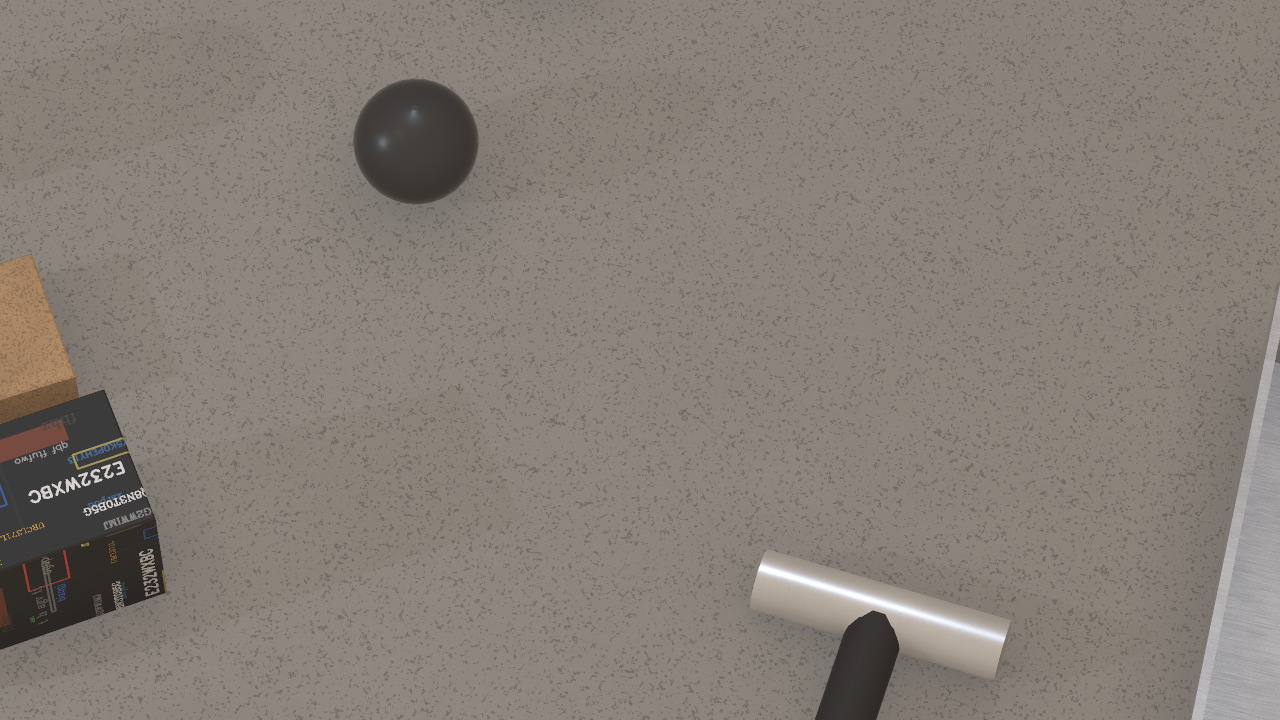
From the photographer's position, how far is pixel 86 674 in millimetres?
2086

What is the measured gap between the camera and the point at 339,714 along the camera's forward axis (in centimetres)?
207.8

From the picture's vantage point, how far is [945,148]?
2224 millimetres

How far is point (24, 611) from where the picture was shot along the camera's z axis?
207.0 centimetres

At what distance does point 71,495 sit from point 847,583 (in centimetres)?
33.4

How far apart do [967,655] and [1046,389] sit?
0.150 m

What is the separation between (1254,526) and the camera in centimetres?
212.6

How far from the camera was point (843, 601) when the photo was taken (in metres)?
2.080

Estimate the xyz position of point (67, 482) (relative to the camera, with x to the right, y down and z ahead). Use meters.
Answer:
(-0.243, 0.052, 2.053)

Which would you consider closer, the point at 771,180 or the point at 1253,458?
the point at 1253,458

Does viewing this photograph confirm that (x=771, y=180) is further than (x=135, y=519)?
Yes

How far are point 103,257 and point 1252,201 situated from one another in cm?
52.3

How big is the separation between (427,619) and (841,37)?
14.02 inches

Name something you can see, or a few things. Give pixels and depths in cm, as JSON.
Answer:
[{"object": "ball", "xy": [416, 141], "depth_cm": 216.0}]

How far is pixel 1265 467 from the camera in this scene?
7.023ft

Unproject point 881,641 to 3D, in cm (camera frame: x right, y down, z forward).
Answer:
(10.3, 12.0, 207.2)

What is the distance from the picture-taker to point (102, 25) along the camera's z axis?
2.252 meters
